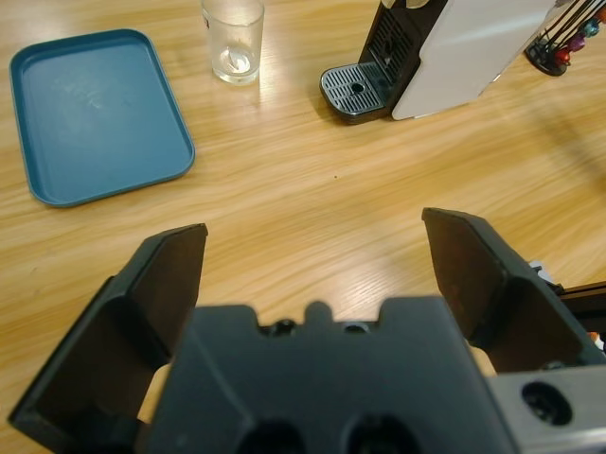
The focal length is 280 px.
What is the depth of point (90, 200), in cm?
30.7
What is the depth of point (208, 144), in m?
0.358
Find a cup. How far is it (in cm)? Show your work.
Location: (234, 40)
Edges: (209, 42), (261, 42)
Span in the image = 261 - 209 = 52 px
Real span: about 6.4 cm
Depth = focal length * real span / span in the image = 280 * 6.4 / 52 = 34.5 cm
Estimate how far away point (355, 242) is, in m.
0.355
